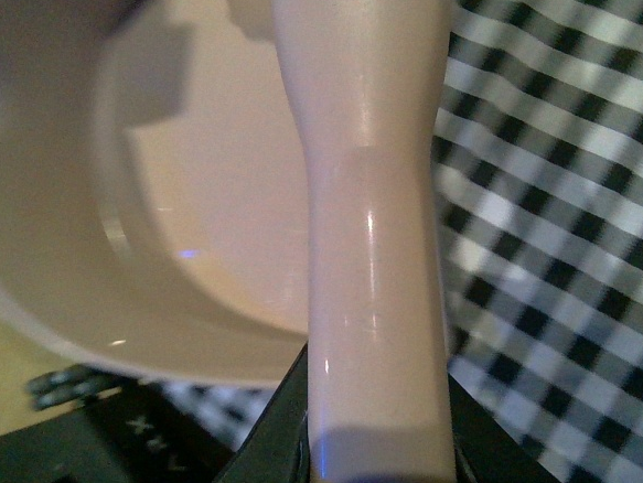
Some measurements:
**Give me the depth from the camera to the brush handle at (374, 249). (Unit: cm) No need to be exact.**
Roughly 7 cm from the viewpoint.

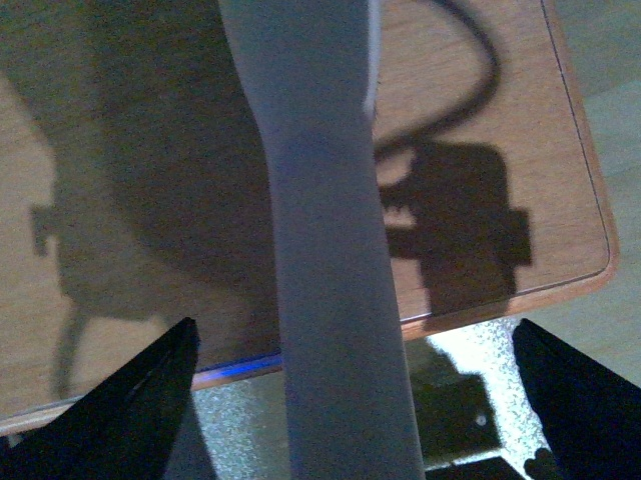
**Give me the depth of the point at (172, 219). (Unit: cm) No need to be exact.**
Roughly 15 cm from the viewpoint.

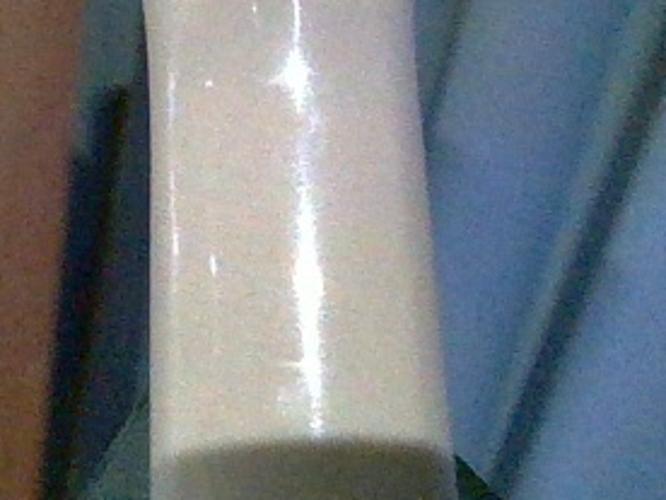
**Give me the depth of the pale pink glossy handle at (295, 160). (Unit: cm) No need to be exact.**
Roughly 7 cm from the viewpoint.

